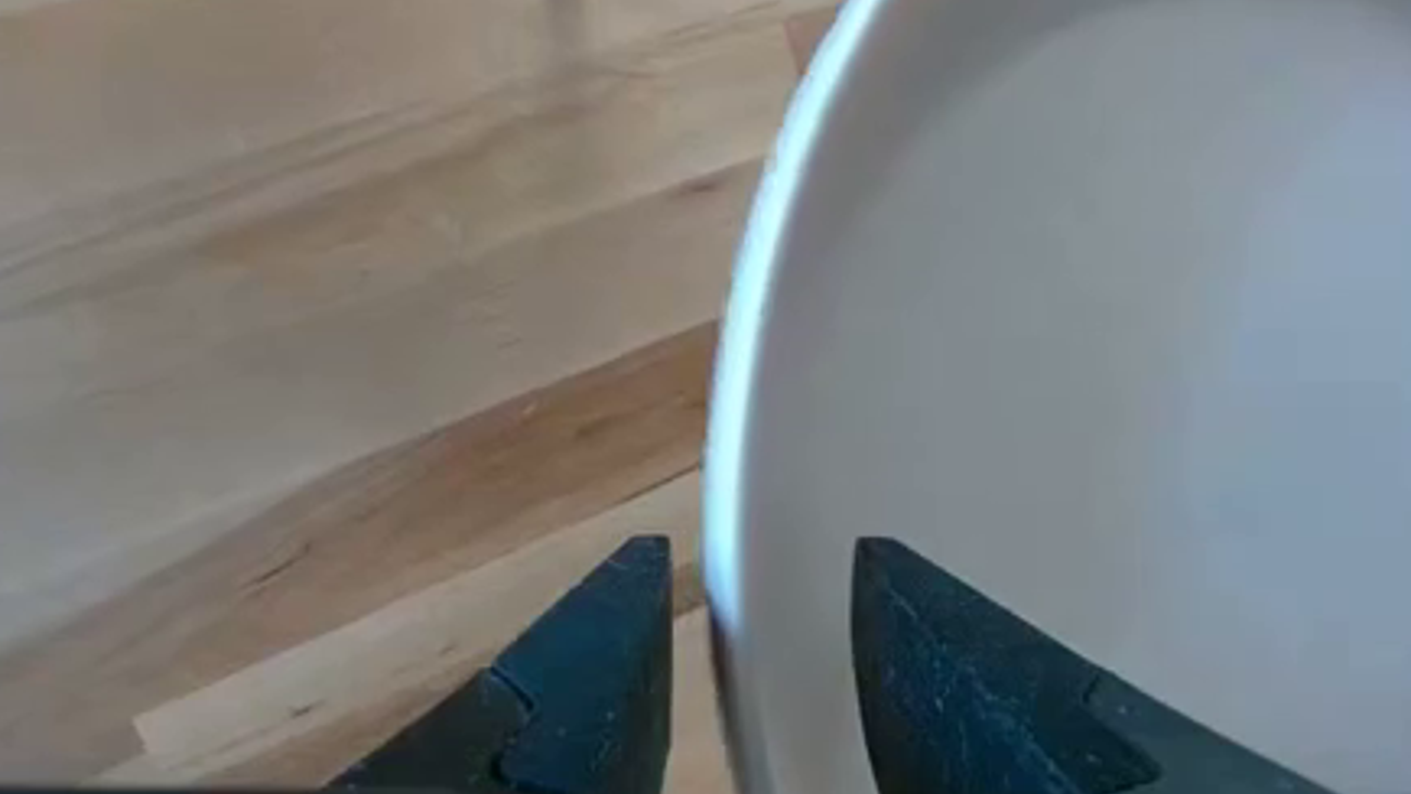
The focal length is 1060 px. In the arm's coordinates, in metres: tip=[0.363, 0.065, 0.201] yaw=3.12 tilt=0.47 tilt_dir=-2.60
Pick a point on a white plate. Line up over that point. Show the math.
White plate: pixel (1217, 330)
Where the gripper would land: (776, 586)
Offset right in the image ≈ 0.075 m
Offset up in the image ≈ 0.026 m
Image right, in the arm's axes = (cos(yaw), sin(yaw)) = (cos(3.12), sin(3.12)) = (-1.000, 0.022)
Image up, in the arm's axes = (-sin(yaw), cos(yaw)) = (-0.022, -1.000)
Move = offset right × image right + offset up × image up = 0.075 × (-1.000, 0.022) + 0.026 × (-0.022, -1.000) = (-0.076, -0.024) m
Target = tip + move = (0.363, 0.065) + (-0.076, -0.024) = (0.287, 0.041) m
Distance to move = √((-0.076)² + (-0.024)²) = 0.080 m
Lined up already (within 0.02 m)? 0.080 ≥ 0.02, so no
